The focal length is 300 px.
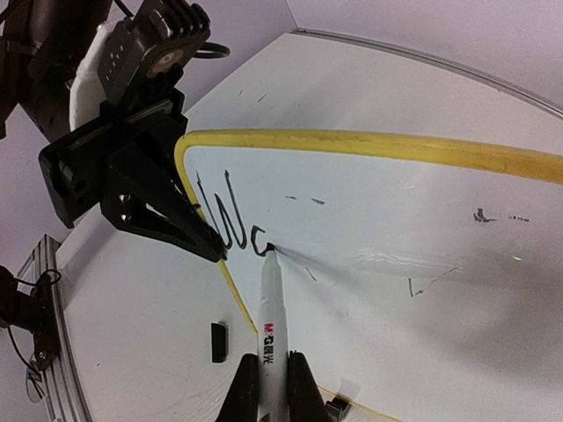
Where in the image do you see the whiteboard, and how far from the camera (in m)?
[396, 229], 0.096 m

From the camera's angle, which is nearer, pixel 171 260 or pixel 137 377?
pixel 137 377

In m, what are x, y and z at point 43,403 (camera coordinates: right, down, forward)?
(-0.384, 0.315, 0.328)

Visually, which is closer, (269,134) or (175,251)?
(269,134)

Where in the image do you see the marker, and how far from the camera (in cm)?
(271,326), 9.6 cm

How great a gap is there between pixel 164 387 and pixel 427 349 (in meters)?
0.291

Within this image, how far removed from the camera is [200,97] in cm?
62.0

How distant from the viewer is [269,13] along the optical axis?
60.0cm

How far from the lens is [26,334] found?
43.9 centimetres

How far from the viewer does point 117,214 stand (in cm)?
17.2

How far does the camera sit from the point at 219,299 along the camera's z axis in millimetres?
321

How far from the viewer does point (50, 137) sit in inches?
6.47

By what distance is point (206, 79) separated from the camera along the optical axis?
0.607 meters

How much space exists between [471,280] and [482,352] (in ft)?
0.147

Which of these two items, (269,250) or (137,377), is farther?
(137,377)

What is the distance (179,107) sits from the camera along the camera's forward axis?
19.6cm

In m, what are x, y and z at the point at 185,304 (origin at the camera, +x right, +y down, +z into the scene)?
(-0.106, 0.108, 0.336)

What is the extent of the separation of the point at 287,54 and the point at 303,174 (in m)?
0.534

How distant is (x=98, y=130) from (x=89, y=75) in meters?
0.038
